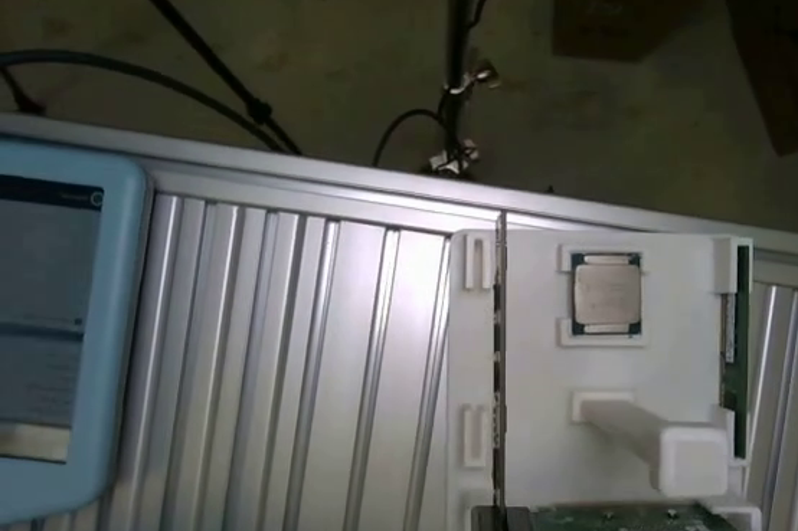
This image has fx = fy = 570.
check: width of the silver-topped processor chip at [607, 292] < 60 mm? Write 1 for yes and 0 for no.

1

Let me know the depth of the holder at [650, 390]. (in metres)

0.372 m.

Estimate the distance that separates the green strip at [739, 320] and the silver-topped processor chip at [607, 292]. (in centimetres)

8.5 cm.

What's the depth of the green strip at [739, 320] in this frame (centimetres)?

35.5 cm.

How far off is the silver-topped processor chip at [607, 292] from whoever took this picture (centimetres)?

35.9 cm.

